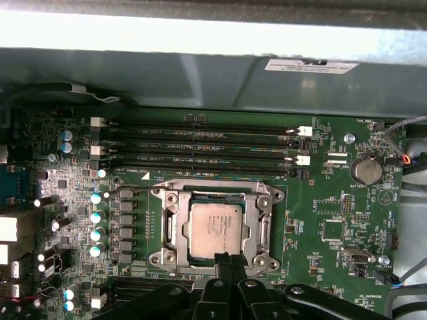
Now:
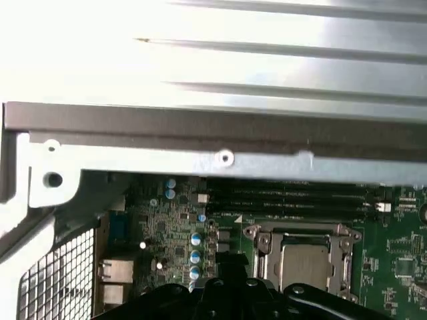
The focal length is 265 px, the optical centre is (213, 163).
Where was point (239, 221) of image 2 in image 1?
[147, 178]
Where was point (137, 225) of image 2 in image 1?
[34, 182]
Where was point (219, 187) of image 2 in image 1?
[123, 141]
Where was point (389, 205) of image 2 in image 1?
[308, 157]
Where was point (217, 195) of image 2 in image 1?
[121, 149]
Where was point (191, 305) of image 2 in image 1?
on the gripper
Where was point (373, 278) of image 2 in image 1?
[297, 241]
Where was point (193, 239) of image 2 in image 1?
[92, 197]
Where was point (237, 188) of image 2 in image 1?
[143, 141]
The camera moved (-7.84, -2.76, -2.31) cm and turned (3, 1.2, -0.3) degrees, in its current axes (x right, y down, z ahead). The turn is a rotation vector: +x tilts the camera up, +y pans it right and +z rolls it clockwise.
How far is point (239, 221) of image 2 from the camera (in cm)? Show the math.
Match in image 1: (147, 178)
Lens distortion: small
With the camera's turn undone = (147, 178) rotated by (-3, -1.2, 0.3) degrees = (141, 192)
Parallax in x = 141 - 239 = -98 px
Pixels from centre = 141 - 213 = -72 px
Depth = (focal length * move right - pixels from centre * move ahead) / parallax = (265 * (-7.84) - (-72) * (-2.31)) / (-98) = (-2077.6 - 166.32) / (-98) = -2243.92 / (-98) = 22.9 cm
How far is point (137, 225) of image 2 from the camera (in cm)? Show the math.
Match in image 1: (34, 182)
Lens distortion: small
With the camera's turn undone = (34, 182) rotated by (-3, -1.2, 0.3) degrees = (25, 195)
Parallax in x = 25 - 137 = -112 px
Pixels from centre = 25 - 213 = -188 px
Depth = (focal length * move right - pixels from centre * move ahead) / parallax = (265 * (-7.84) - (-188) * (-2.31)) / (-112) = (-2077.6 - 434.28) / (-112) = -2511.88 / (-112) = 22.4 cm
